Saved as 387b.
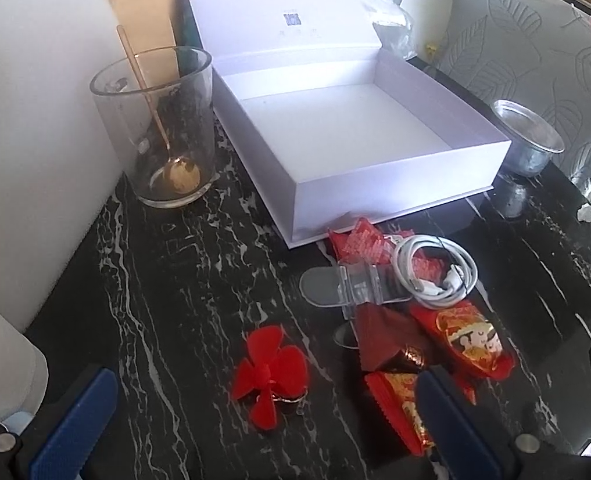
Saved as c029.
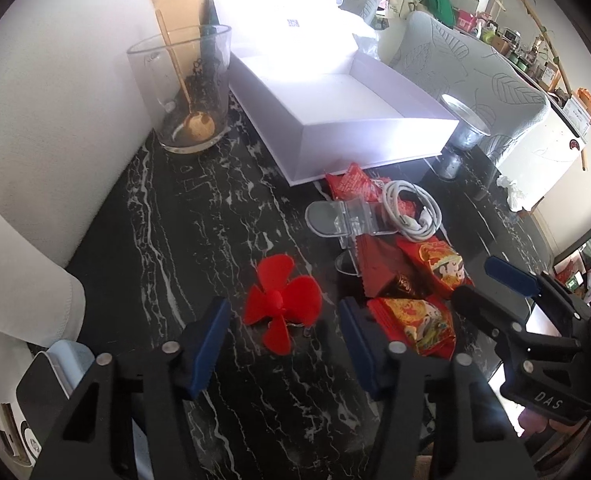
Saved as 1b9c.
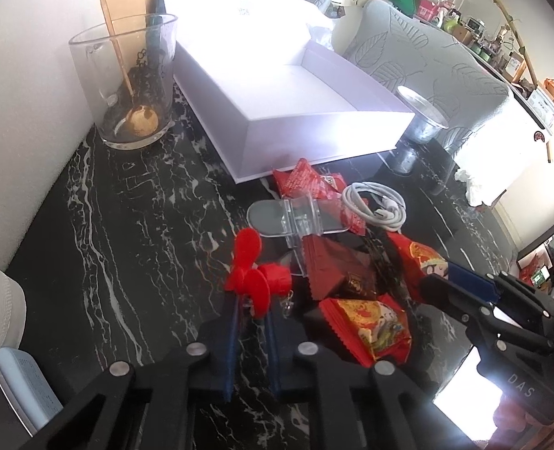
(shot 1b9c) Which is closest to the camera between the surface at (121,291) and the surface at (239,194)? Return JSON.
{"estimate": "surface at (121,291)"}

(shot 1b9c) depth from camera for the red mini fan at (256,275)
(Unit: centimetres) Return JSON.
{"estimate_cm": 10.8}

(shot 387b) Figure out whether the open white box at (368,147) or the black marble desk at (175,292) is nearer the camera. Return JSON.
{"estimate": "black marble desk"}

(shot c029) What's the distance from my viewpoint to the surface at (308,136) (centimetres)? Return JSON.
{"estimate_cm": 15.3}

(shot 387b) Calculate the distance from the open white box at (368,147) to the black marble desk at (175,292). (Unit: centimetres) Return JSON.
{"estimate_cm": 22.7}

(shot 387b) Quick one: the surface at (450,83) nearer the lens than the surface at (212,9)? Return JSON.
{"estimate": false}

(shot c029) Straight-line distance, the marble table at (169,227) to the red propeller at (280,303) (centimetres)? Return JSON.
{"estimate_cm": 10.1}

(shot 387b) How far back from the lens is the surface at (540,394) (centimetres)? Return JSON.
{"estimate_cm": 18.7}

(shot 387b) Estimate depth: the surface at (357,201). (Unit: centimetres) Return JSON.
{"estimate_cm": 24.7}

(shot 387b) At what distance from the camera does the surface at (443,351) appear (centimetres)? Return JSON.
{"estimate_cm": 19.1}

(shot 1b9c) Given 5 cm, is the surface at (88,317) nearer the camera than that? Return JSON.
{"estimate": false}

